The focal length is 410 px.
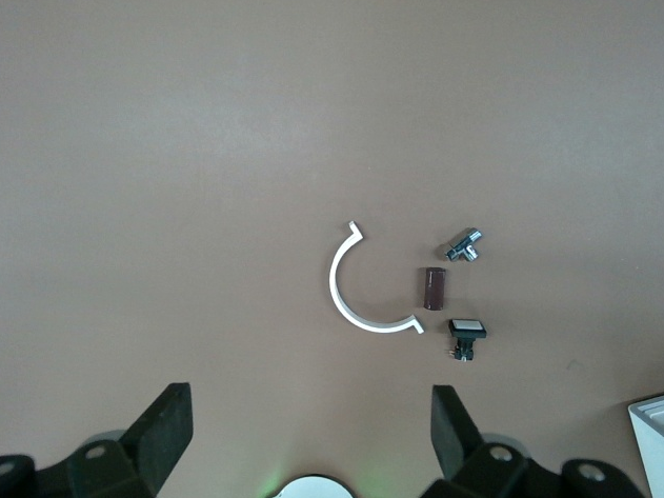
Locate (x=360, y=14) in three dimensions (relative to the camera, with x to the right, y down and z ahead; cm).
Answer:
(4.0, -32.9, 57.1)

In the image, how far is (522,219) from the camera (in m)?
0.599

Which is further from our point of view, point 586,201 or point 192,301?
point 192,301

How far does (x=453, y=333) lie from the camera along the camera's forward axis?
1.994 feet

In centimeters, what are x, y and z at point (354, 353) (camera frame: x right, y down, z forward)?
(3.6, 16.8, 65.5)

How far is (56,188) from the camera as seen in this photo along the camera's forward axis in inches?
25.48

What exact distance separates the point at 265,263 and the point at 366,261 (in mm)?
158

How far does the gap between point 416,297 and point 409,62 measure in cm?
34.4

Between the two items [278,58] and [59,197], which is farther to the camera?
[59,197]

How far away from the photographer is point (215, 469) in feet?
2.334

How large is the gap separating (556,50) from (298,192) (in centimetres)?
41.1

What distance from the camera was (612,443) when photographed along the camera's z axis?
64.7 cm

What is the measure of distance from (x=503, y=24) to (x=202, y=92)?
0.437 metres

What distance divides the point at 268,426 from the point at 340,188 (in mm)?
418

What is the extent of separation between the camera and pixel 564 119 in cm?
57.2

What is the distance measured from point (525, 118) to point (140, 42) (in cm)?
56.9

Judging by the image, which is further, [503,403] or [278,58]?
[503,403]

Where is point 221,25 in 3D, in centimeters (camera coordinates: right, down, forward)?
(-15.9, -32.1, 58.8)

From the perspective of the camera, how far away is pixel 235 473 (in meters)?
0.710

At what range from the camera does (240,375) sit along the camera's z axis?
67.7 cm

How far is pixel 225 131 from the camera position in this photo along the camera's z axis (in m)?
0.612
